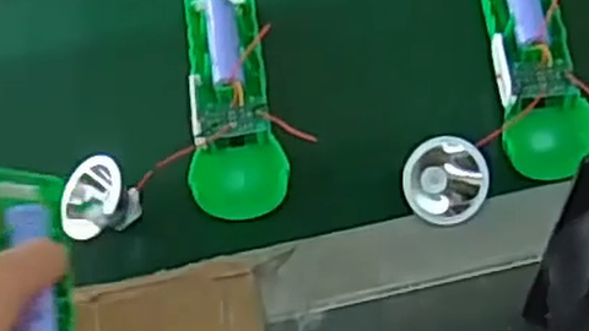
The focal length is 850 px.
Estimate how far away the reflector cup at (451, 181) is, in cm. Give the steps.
Endpoints: (446, 135), (446, 227)
Real size ~ 4.8 cm
Size in pixels = 227 - 135 = 92 px
Depth = focal length * real size / size in pixels = 850 * 4.8 / 92 = 44.3 cm
